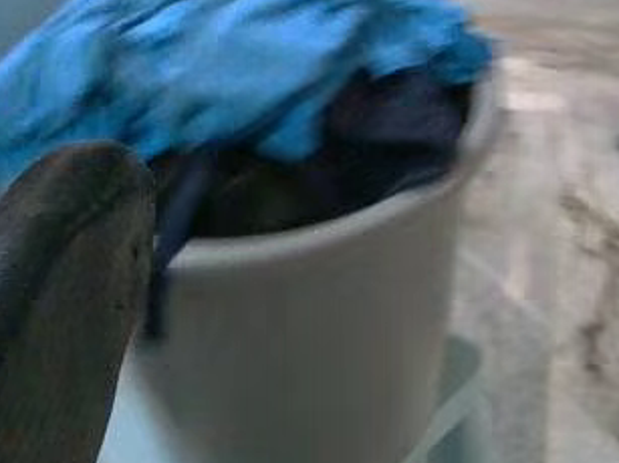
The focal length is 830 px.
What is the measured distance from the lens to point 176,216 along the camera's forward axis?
421mm

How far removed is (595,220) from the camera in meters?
1.26

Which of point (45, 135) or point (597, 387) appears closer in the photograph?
point (45, 135)

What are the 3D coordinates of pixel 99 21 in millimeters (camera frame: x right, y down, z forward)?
(-117, -118, 458)

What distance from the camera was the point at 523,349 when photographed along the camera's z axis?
3.579 feet

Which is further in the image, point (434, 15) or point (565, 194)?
point (565, 194)

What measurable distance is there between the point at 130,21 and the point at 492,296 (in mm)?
817

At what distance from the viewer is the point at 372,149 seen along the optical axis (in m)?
0.44

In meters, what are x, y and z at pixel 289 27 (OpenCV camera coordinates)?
(-0.011, -0.110, 0.438)

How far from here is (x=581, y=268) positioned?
118.9 centimetres

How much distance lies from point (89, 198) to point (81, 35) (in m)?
0.40

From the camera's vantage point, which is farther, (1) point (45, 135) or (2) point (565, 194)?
(2) point (565, 194)

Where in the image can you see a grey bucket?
[305, 282]

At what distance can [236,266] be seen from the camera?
15.46 inches

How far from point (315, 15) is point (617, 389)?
30.32 inches

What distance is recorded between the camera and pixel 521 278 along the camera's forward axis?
1.18 metres

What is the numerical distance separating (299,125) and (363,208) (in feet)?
0.18

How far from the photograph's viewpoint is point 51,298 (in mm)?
73
